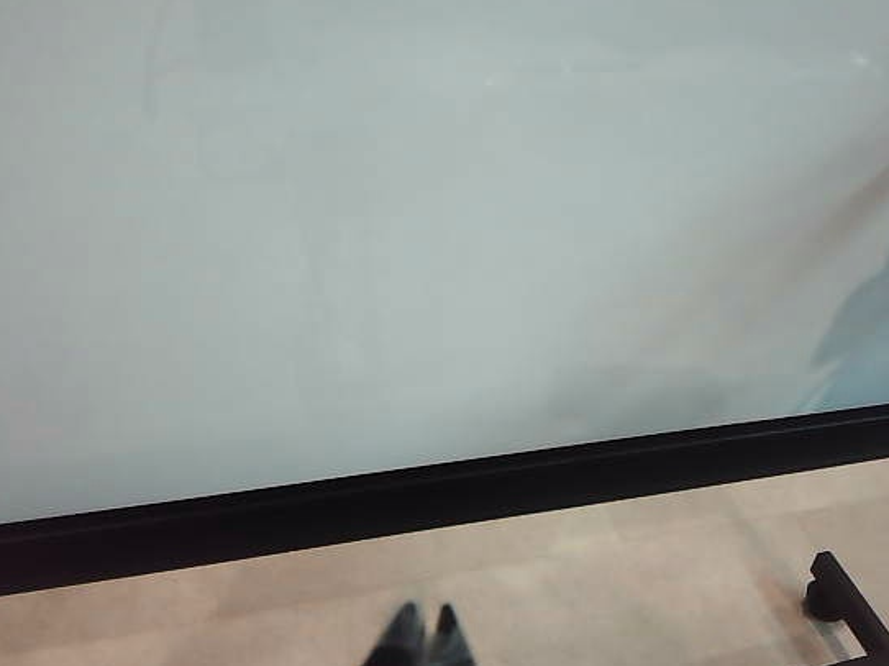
distance from camera to the whiteboard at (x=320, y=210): 28.5 centimetres.
the whiteboard left/right from fingers: Left 6.0 centimetres.
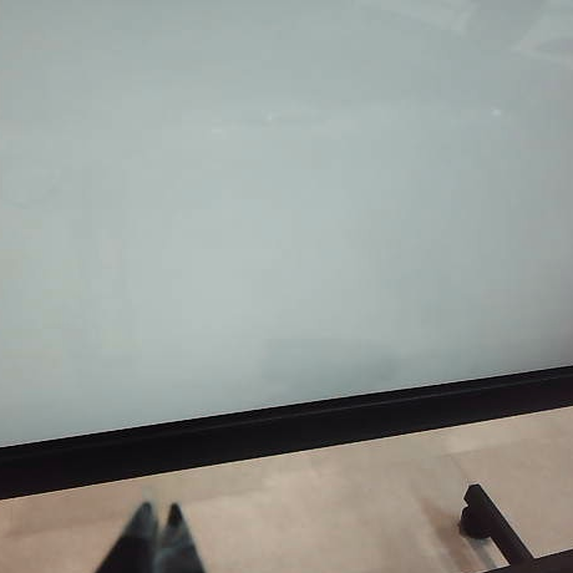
distance from camera to the whiteboard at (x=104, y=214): 28.7 centimetres.
the whiteboard left/right from fingers: Left 4.8 centimetres.
